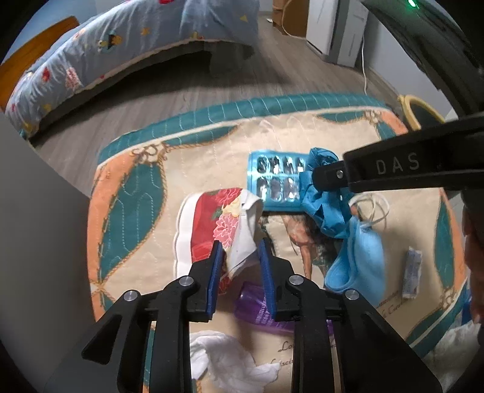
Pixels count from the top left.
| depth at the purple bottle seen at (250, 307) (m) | 0.114 |
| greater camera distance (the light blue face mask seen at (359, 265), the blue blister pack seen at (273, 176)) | blue blister pack |
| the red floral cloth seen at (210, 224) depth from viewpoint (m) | 0.142 |
